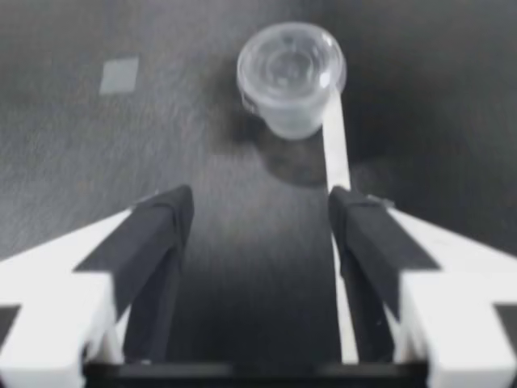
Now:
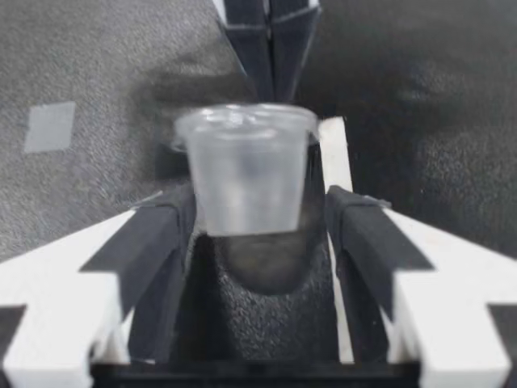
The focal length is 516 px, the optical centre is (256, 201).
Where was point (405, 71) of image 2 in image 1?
[383, 40]
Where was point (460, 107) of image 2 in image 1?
[423, 64]
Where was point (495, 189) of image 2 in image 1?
[446, 116]
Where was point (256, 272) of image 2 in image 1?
[271, 170]
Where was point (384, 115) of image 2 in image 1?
[367, 69]
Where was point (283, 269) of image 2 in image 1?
[291, 168]
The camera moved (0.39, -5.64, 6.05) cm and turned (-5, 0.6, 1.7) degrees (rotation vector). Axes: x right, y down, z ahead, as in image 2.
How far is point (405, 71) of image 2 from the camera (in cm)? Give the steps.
In image 1: (383, 40)
Lens distortion: small
Corrected for the turn = (383, 40) rotated by (5, -0.6, -1.7) degrees = (376, -14)
Shift in y = -14 - 71 = -85 px
Pixels from centre = -14 - 201 = -215 px
Depth = (focal length × move down - pixels from centre × move ahead) / shift = (516 × (-5.64) - (-215) × 6.05) / (-85) = (-2910.24 - (-1300.75)) / (-85) = -1609.49 / (-85) = 18.9 cm
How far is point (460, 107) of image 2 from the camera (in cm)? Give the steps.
In image 1: (423, 64)
Lens distortion: small
Corrected for the turn = (423, 64) rotated by (5, -0.6, -1.7) degrees = (417, 10)
Shift in y = 10 - 107 = -97 px
Pixels from centre = 10 - 201 = -191 px
Depth = (focal length × move down - pixels from centre × move ahead) / shift = (516 × (-5.64) - (-191) × 6.05) / (-97) = (-2910.24 - (-1155.55)) / (-97) = -1754.69 / (-97) = 18.1 cm
